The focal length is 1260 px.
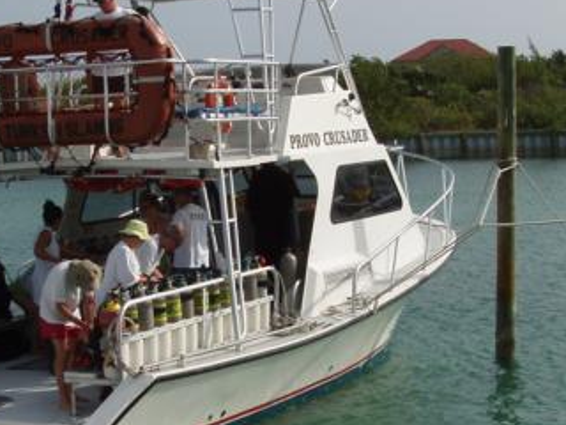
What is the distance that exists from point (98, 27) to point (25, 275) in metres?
3.33

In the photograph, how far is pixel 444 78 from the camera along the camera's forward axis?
8106cm

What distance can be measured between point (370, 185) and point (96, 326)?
480cm

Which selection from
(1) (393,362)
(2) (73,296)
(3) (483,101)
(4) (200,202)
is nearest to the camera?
(2) (73,296)

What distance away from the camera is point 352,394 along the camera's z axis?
13.9m

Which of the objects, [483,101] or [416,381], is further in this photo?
[483,101]

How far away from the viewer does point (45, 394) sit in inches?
437

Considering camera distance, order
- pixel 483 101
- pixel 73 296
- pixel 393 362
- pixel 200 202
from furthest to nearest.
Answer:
pixel 483 101 → pixel 393 362 → pixel 200 202 → pixel 73 296

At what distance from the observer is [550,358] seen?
15950 millimetres

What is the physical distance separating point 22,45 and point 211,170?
207 cm

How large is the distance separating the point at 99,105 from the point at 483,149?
56.8m

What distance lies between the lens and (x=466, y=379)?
1491 cm

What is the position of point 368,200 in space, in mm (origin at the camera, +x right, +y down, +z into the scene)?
(959, -127, 14288)

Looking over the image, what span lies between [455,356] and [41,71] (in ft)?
24.3

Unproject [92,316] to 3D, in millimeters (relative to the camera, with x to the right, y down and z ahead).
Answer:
(-1597, 868, 10491)

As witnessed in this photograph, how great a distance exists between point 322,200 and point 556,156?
54.8 meters

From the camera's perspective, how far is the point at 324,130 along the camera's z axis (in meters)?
13.5

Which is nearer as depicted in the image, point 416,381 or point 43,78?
point 43,78

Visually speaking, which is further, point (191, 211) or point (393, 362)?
point (393, 362)

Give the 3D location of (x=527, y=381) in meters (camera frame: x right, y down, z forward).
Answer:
(2.82, 1.96, 14.72)

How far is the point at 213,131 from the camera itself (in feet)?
39.0

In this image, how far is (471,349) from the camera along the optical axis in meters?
16.7

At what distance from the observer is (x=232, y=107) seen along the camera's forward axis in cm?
1217
